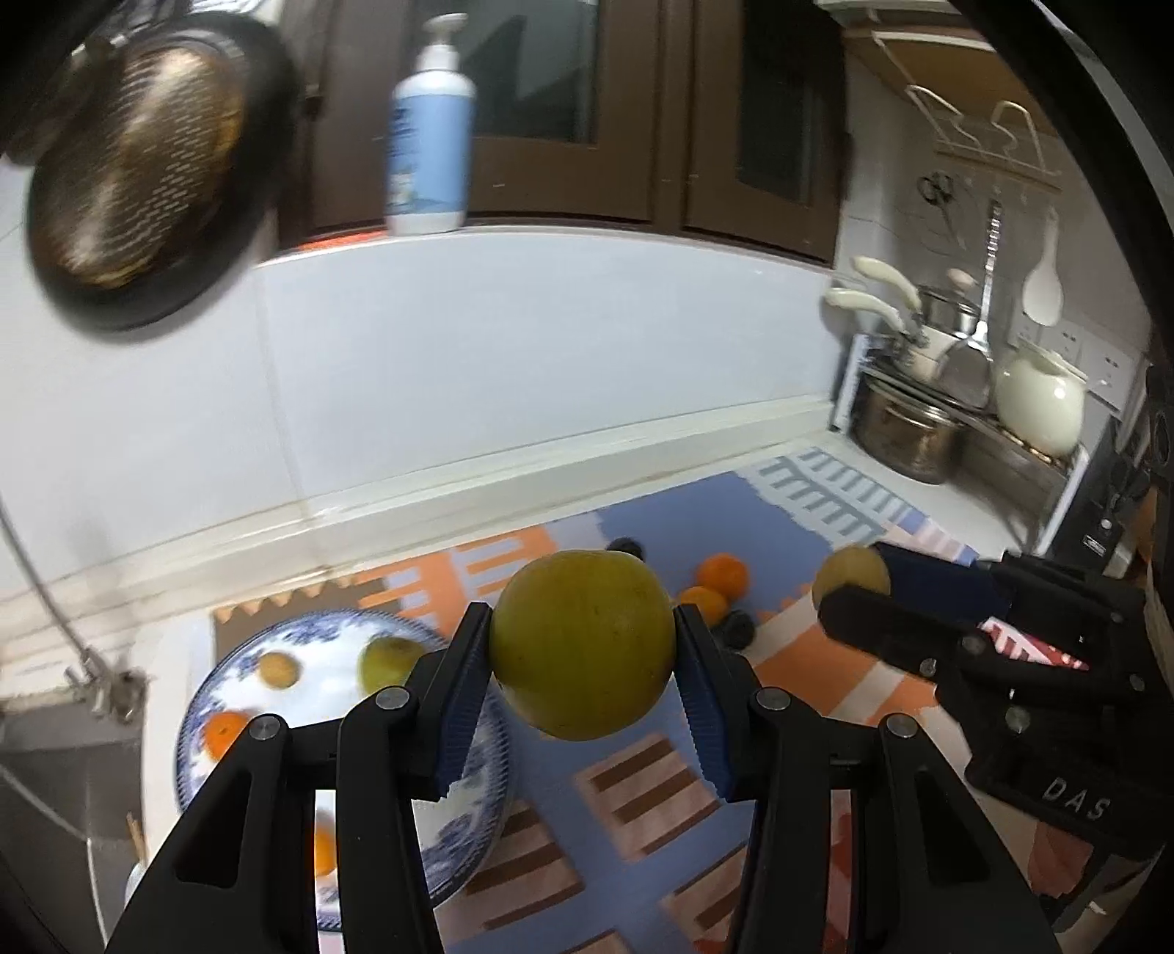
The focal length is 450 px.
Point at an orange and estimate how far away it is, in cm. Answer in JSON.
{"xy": [719, 571], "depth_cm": 31.5}
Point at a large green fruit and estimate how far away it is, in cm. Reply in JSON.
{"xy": [585, 634], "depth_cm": 9.7}
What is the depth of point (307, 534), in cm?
31.0
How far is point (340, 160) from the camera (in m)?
0.240
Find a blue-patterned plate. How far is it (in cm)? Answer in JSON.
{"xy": [458, 829], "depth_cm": 17.2}
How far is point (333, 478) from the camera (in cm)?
31.6
